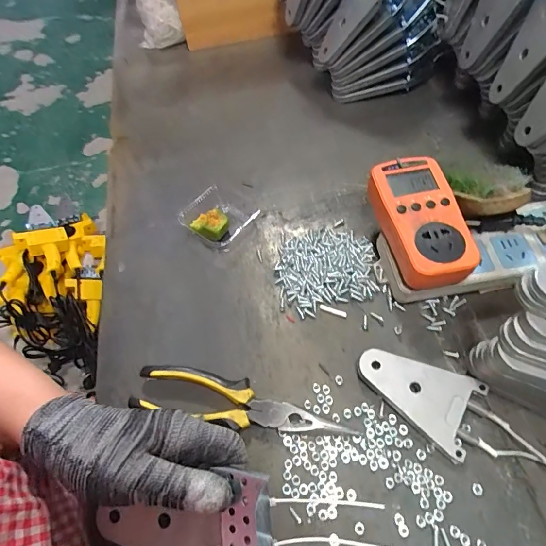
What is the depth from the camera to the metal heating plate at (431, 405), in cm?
32.7
